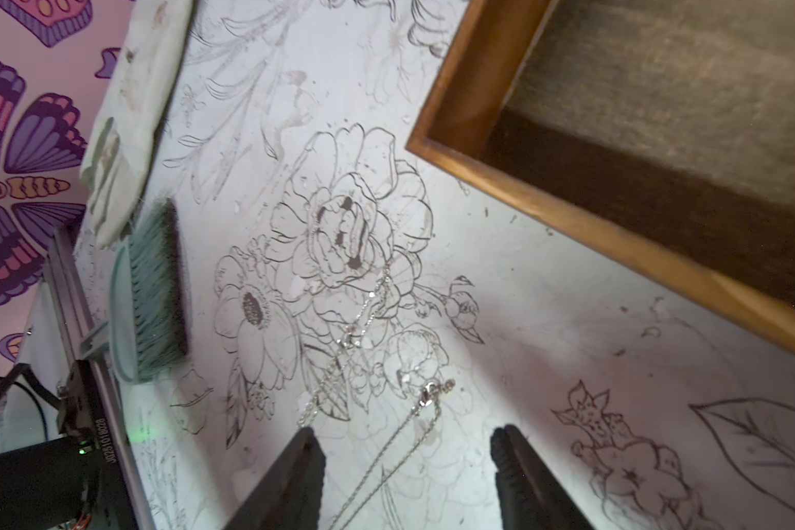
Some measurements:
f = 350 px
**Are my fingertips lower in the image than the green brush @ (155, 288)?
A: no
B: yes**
B

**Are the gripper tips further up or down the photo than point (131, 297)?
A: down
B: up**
A

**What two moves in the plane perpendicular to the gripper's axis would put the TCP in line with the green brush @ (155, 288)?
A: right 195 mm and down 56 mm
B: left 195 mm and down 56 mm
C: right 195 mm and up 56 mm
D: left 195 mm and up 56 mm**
B

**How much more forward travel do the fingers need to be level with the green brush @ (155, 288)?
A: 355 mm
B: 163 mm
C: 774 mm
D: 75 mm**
B

